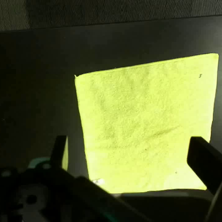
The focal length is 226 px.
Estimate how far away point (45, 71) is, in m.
0.546
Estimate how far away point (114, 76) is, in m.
0.528
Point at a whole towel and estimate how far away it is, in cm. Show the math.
Pixel: (145, 117)
Opposite edges: (84, 139), (212, 120)
Apparent span = √((212 - 84)² + (139 - 120)²) = 129 px
Physical span ≈ 31.9 cm
Depth = focal length × physical span / apparent span = 226 × 31.9 / 129 = 55.9 cm
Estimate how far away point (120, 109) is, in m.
0.557
